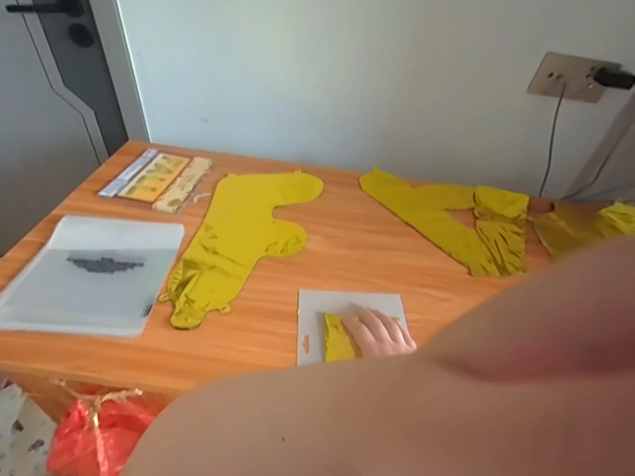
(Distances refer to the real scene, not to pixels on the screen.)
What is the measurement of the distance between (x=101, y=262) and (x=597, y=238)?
0.93m

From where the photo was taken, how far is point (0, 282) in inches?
20.38

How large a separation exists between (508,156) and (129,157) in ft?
3.08

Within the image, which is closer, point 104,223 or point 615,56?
point 104,223

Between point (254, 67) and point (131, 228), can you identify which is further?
point (254, 67)

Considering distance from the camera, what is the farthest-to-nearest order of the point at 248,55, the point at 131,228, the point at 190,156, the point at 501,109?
the point at 248,55 → the point at 501,109 → the point at 190,156 → the point at 131,228

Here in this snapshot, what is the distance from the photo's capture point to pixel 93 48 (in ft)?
2.86

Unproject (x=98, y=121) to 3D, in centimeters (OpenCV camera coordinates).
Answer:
(-64.0, -34.2, 102.1)

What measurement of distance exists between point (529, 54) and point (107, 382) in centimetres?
101.8

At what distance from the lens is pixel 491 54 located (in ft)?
2.75

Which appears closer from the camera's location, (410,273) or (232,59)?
(410,273)

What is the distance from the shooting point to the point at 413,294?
0.59 meters

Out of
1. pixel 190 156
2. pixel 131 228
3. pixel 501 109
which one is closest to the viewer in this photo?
pixel 131 228

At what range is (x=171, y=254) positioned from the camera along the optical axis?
22.63 inches

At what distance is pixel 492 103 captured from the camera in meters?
0.89

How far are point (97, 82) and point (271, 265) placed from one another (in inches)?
30.35

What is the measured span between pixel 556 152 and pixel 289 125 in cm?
77.7

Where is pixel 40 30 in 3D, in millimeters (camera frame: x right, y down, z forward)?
(-684, -512, 862)

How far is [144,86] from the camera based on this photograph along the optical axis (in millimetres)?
947

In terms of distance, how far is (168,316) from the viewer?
1.617 ft

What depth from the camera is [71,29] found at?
0.86 m

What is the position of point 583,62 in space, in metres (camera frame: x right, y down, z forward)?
(0.586, -0.388, 0.770)

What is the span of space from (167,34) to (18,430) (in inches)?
44.80
